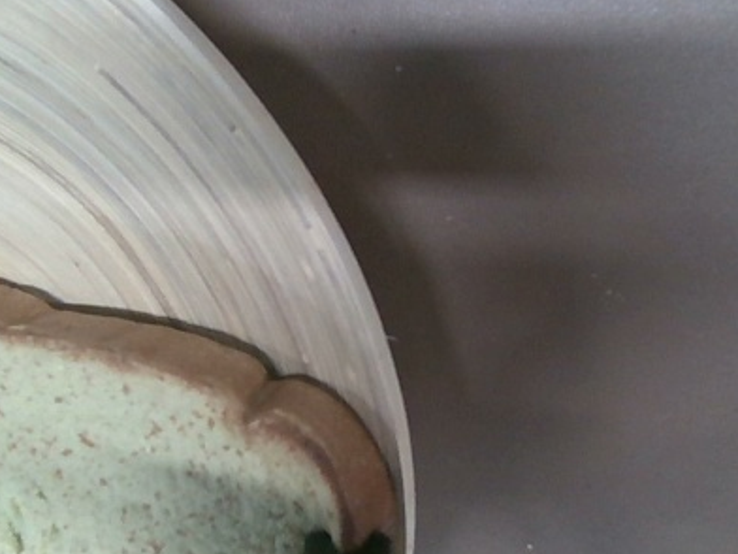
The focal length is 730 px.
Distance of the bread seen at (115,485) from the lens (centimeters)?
That's 17.1 centimeters.

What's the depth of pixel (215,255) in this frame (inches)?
6.4 inches from the camera.

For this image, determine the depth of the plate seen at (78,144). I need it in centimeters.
I'd say 16.6 centimeters.

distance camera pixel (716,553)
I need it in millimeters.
About 193 millimeters from the camera.

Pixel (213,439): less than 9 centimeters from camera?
No

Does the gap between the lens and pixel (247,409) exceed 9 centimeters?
Yes

